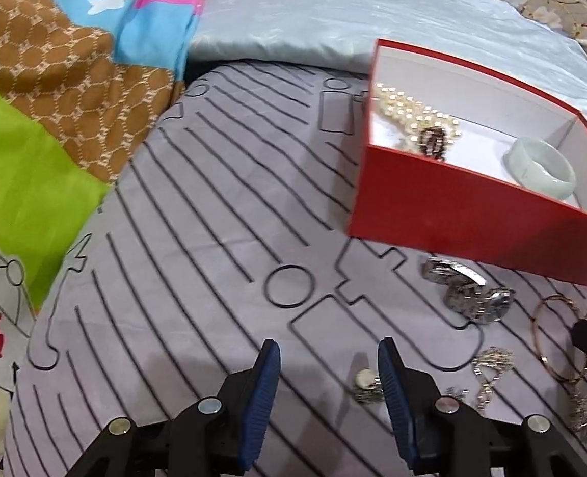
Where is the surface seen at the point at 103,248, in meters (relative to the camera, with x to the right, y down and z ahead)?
(-0.122, 0.004, 0.174)

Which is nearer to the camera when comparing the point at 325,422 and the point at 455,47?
the point at 325,422

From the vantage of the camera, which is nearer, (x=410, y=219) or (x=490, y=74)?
(x=410, y=219)

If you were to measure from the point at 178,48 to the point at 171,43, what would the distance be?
13 millimetres

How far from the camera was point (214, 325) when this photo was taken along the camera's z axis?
149 mm

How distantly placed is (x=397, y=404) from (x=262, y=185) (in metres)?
0.158

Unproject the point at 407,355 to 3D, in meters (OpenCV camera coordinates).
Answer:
(0.056, 0.058, 0.140)

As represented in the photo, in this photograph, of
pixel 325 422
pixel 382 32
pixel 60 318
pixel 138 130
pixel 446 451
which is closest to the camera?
pixel 446 451

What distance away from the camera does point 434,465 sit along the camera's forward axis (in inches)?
2.19

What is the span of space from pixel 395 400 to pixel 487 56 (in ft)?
1.519

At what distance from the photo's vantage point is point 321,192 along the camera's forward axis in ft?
0.660

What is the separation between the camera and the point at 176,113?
26.4 cm

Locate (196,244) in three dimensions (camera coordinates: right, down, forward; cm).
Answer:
(-5.6, 0.3, 17.6)

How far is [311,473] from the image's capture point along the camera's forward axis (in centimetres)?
10.9

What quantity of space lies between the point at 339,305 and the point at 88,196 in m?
0.244

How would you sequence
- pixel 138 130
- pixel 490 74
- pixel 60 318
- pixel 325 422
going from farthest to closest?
pixel 138 130 > pixel 490 74 > pixel 60 318 > pixel 325 422

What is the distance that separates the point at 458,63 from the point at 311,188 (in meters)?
0.191

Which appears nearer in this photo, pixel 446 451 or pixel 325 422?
pixel 446 451

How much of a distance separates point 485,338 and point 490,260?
51 mm

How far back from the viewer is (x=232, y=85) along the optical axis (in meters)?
0.293

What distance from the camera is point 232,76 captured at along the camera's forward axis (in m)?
0.306

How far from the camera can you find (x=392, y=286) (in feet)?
0.534

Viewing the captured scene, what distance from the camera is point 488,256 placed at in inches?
6.45
